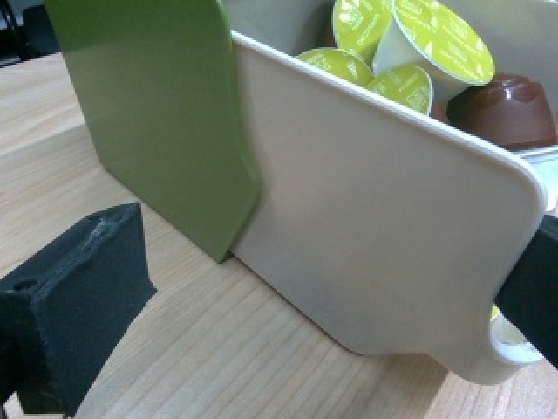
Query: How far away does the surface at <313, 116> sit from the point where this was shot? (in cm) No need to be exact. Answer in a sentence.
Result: The surface at <313, 116> lies at roughly 9 cm from the camera.
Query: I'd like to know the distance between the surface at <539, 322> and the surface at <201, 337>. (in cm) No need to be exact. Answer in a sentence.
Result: The surface at <539, 322> and the surface at <201, 337> are 13 cm apart.
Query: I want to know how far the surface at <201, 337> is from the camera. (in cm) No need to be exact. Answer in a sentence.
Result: In this image, the depth of the surface at <201, 337> is roughly 17 cm.
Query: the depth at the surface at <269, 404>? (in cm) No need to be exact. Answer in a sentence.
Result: The distance between the lens and the surface at <269, 404> is 15 cm.
